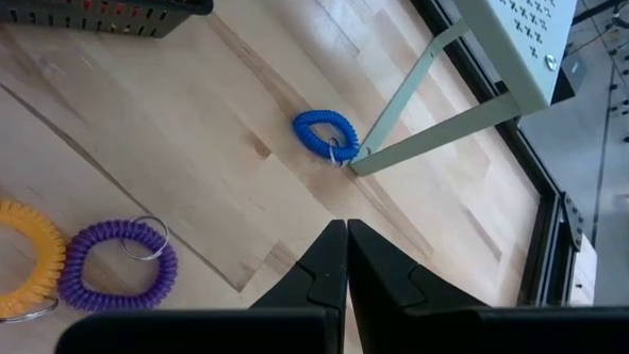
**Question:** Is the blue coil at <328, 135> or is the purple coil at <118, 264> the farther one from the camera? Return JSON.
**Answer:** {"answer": "blue coil"}

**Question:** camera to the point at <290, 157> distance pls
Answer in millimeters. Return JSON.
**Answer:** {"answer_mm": 263}

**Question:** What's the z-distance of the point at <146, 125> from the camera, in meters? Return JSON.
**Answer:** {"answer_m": 0.209}

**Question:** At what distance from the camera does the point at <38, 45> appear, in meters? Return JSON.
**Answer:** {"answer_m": 0.186}

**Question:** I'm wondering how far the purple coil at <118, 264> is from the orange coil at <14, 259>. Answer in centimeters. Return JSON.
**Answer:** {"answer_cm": 4.3}

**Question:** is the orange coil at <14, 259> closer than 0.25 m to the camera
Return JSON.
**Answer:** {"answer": true}

